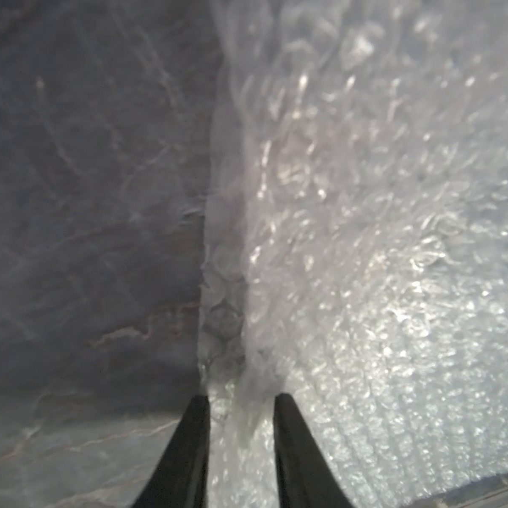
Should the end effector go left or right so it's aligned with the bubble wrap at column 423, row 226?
right
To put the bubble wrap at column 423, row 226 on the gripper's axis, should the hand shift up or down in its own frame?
up
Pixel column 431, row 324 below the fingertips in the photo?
no
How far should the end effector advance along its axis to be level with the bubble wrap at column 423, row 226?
1.1 centimeters
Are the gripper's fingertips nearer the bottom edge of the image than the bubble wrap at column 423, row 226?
yes
